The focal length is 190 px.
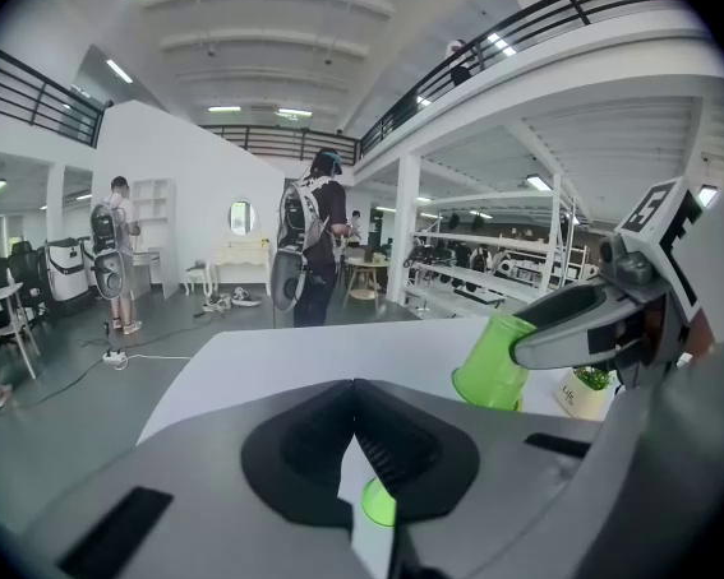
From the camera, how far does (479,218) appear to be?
2.391 meters

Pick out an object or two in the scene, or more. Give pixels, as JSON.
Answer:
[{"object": "small green cup", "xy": [379, 505]}]

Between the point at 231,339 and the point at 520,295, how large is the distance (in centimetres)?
200.8

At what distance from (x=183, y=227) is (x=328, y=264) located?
10.179 ft

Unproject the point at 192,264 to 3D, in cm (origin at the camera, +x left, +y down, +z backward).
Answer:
(293.5, -41.5, -265.7)

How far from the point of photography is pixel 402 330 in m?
0.669

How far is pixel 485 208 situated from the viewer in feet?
7.351

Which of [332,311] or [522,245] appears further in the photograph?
[332,311]

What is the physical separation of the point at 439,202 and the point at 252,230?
2946 millimetres

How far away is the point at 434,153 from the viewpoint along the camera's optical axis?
9.766ft

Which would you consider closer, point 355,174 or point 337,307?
point 337,307

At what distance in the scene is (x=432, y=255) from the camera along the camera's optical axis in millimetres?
2575

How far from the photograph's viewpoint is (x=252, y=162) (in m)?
2.622

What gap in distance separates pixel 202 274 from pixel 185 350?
65.69 inches

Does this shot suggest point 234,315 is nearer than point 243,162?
Yes

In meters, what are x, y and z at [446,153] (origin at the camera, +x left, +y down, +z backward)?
(-1.540, -2.416, -2.898)

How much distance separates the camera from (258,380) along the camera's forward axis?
1.188 ft

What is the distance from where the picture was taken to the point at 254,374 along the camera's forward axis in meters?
0.377
